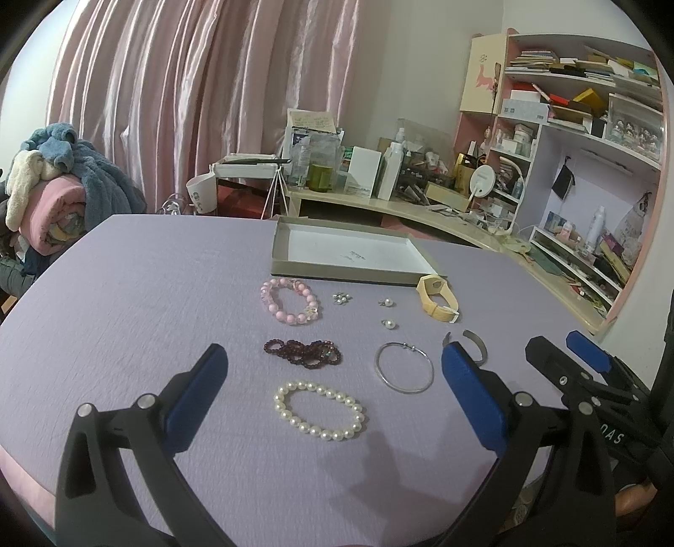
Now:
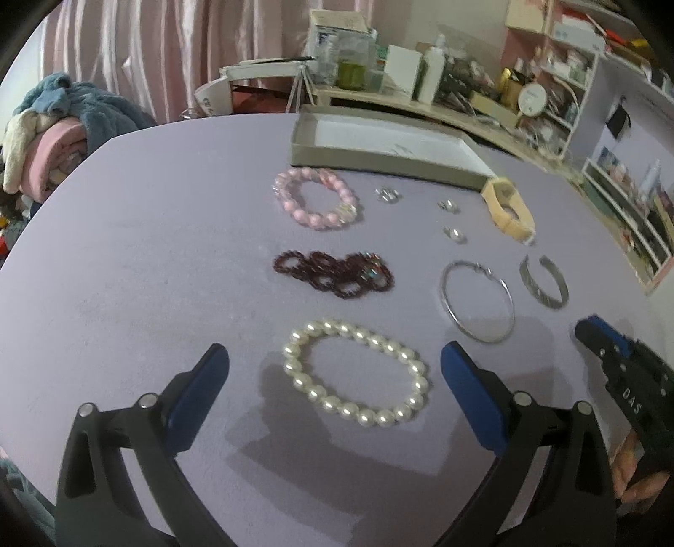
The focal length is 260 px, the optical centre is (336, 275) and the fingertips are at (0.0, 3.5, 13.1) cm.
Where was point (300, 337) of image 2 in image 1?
[283, 390]
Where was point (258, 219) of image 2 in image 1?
[250, 316]
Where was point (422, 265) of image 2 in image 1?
[362, 346]
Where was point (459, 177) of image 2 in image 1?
[399, 277]
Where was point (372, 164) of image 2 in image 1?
[331, 274]
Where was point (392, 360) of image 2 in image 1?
[340, 403]
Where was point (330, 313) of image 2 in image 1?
[301, 377]
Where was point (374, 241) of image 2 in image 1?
[330, 332]
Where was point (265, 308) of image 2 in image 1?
[260, 374]
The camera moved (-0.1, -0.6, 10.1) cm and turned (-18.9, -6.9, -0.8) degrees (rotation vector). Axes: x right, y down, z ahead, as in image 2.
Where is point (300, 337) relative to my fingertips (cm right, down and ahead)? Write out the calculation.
In image 1: (283, 390)
Lens distortion: too large to triangulate
Depth by eye ≈ 13.8 cm
Right of the camera = (x − centre x) × depth ÷ focal length = (300 − 336) × 13.8 ÷ 260 = -1.9 cm
Down from the camera = (y − centre y) × depth ÷ focal length = (337 − 275) × 13.8 ÷ 260 = 3.3 cm
Offset = (right, down, depth) − fingertips = (-1.9, 3.3, 13.8) − (0.0, 3.5, 13.1) = (-1.9, -0.2, 0.7) cm
Between the fingers? maybe
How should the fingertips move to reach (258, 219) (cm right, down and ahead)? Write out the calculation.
In image 1: (250, 316)
Lens distortion: small
Corrected for the turn = (250, 316) rotated by (18.9, 6.9, 0.8) degrees = (284, 228)
Shift in x = 284 − 258 = 26 px
Pixels from centre = 284 − 336 = -52 px
Depth = (focal length × move right − pixels from centre × move ahead) ÷ shift = (260 × (-0.1) − (-52) × 10.1) ÷ 26 = (-26 − (-525.2)) ÷ 26 = 499.2 ÷ 26 = 19.2 cm
Right of the camera ≈ -6.1 cm
Down from the camera ≈ -4.4 cm
Offset = (right, down, depth) − fingertips = (-6.1, -4.4, 19.2) − (0.0, 3.5, 13.1) = (-6.1, -7.9, 6.1) cm
Between the fingers? no
